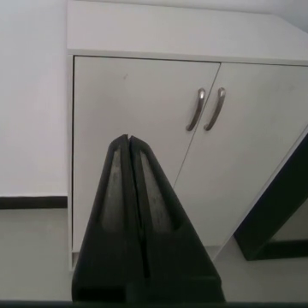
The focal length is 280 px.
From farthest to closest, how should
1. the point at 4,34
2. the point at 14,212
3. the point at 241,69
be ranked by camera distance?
the point at 14,212 → the point at 4,34 → the point at 241,69

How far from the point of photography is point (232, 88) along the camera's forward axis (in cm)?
48.6

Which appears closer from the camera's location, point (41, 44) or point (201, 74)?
point (201, 74)

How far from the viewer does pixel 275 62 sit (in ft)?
1.559

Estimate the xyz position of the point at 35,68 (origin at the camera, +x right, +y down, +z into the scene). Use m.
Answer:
(-0.280, -0.203, 0.629)

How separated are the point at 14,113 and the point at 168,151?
42.9cm

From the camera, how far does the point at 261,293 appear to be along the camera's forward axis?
3.116ft

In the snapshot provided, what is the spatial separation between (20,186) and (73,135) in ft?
1.753

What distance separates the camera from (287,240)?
3.150 ft

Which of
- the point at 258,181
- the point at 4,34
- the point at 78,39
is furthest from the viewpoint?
the point at 258,181

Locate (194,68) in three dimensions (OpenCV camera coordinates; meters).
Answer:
(0.058, -0.129, 0.436)

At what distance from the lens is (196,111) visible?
0.484 meters

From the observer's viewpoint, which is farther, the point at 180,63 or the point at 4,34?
the point at 4,34

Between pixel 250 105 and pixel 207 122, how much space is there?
0.253 feet

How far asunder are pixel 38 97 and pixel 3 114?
0.108 meters

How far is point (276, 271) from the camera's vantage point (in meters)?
1.017

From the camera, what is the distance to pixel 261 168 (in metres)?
0.657

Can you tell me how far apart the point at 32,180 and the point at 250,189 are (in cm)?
63.7

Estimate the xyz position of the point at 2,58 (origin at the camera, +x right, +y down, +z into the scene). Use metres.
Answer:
(-0.346, -0.219, 0.593)

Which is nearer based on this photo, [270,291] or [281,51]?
[281,51]

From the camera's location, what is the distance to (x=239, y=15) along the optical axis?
640 millimetres

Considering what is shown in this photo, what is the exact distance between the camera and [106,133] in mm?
471

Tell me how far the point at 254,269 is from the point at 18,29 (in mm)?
1005
